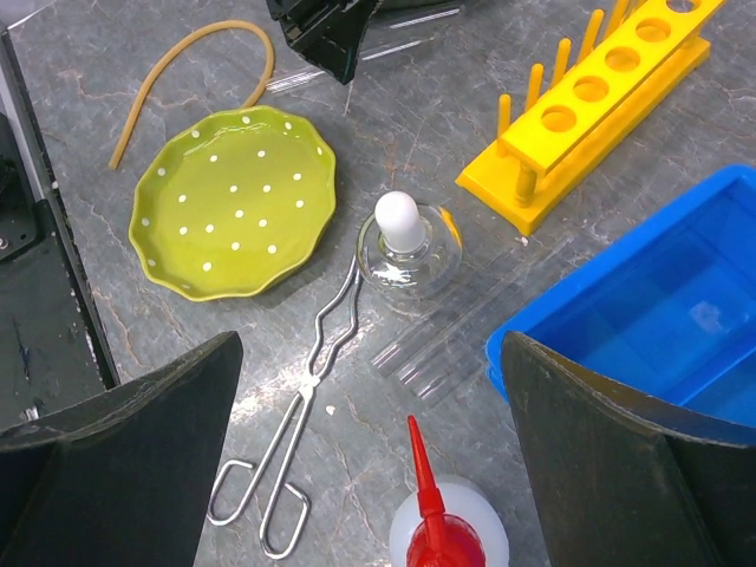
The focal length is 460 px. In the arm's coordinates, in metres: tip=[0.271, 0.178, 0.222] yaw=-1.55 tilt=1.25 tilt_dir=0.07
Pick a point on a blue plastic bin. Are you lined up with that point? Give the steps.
Blue plastic bin: pixel (657, 313)
Where the gripper would land if lowered vertically: (415, 418)
Offset right in the picture ≈ 0.179 m
Offset up in the picture ≈ 0.067 m
Picture right, in the arm's axes = (cos(yaw), sin(yaw)) = (cos(-1.55), sin(-1.55)) = (0.021, -1.000)
Picture up, in the arm's axes = (-sin(yaw), cos(yaw)) = (1.000, 0.021)
Move = offset right × picture right + offset up × picture up = 0.179 × (0.021, -1.000) + 0.067 × (1.000, 0.021) = (0.071, -0.178) m
New position = tip + move = (0.271, 0.178) + (0.071, -0.178) = (0.342, 0.000) m
Distance to move = √(0.071² + (-0.178)²) = 0.192 m
Lined up (within 0.02 m)? 0.192 ≥ 0.02, so no
